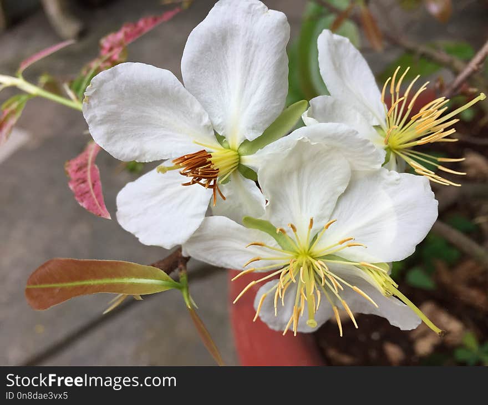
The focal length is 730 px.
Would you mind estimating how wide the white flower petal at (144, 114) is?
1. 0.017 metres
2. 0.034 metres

1

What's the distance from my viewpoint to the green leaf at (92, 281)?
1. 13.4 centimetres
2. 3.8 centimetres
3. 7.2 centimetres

1

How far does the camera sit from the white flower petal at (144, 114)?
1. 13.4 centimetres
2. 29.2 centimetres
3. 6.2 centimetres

1

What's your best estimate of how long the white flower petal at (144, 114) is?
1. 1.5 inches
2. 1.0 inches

2

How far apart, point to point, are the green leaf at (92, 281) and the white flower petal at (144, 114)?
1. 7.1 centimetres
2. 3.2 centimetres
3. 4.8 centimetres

2

